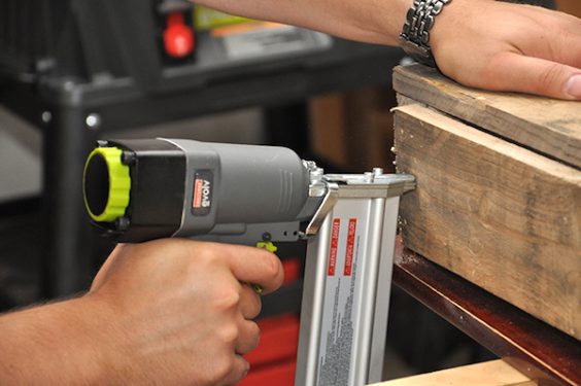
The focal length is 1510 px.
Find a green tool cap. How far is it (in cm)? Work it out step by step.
Location: (106, 184)
Edge pixels: (105, 147), (106, 221)
Apparent size = √((106 - 105)² + (221 - 147)²) = 74 px
Real size ≈ 5.1 cm
Depth = focal length · real size / apparent size = 1510 · 5.1 / 74 = 104.1 cm
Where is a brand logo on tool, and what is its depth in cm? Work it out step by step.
Location: (202, 193)
Edge pixels: (200, 215), (205, 170)
Apparent size = √((205 - 200)² + (215 - 170)²) = 45 px
Real size ≈ 3.2 cm
Depth = focal length · real size / apparent size = 1510 · 3.2 / 45 = 107.4 cm
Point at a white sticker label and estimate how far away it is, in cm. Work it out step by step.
Location: (265, 42)
Edge pixels: (225, 45), (310, 42)
Apparent size = √((310 - 225)² + (45 - 42)²) = 85 px
Real size ≈ 10.4 cm
Depth = focal length · real size / apparent size = 1510 · 10.4 / 85 = 184.8 cm
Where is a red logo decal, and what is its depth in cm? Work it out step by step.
Location: (334, 247)
Edge pixels: (330, 275), (337, 218)
Apparent size = √((337 - 330)² + (275 - 218)²) = 57 px
Real size ≈ 4.2 cm
Depth = focal length · real size / apparent size = 1510 · 4.2 / 57 = 111.3 cm
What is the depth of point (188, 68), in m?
1.770
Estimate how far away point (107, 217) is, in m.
1.041
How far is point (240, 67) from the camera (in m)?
1.803
